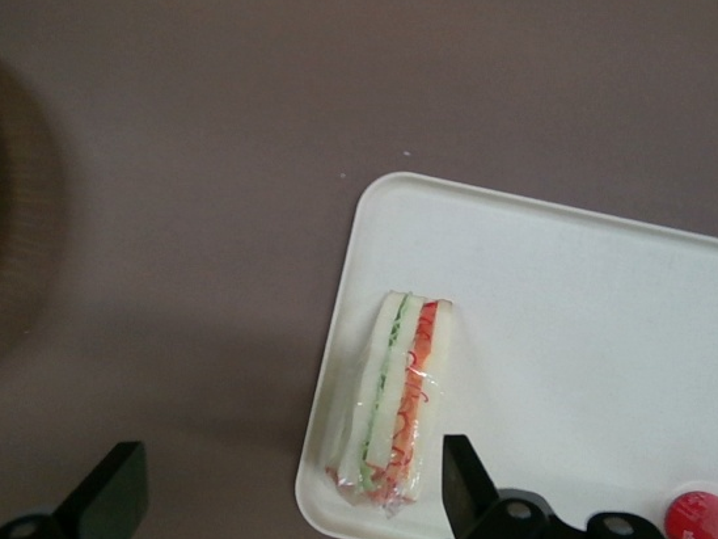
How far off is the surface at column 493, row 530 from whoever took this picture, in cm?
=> About 9.9 cm
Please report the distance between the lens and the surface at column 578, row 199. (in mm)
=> About 367 mm
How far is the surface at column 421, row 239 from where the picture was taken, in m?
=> About 0.371 m
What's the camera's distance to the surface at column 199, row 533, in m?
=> About 0.374 m
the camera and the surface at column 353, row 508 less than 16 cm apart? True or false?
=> False
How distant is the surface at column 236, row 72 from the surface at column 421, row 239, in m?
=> About 0.191 m
